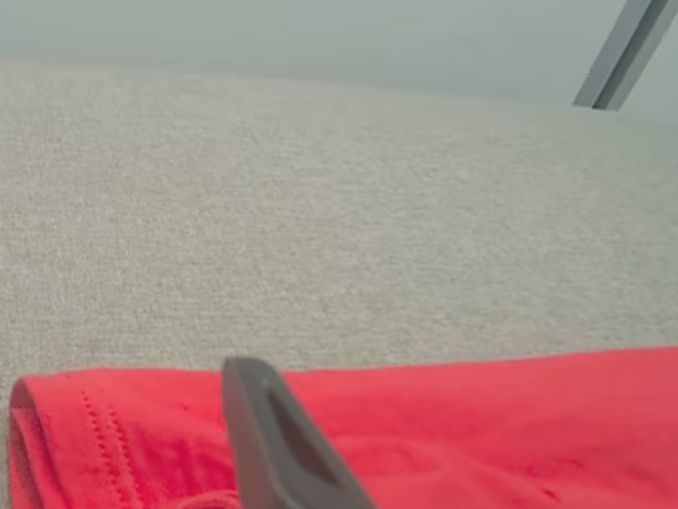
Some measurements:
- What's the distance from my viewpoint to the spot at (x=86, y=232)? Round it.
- It's roughly 29 cm from the lens.
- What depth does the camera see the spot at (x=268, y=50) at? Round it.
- That's 78 cm.
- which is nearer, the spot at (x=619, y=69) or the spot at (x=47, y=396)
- The spot at (x=47, y=396).
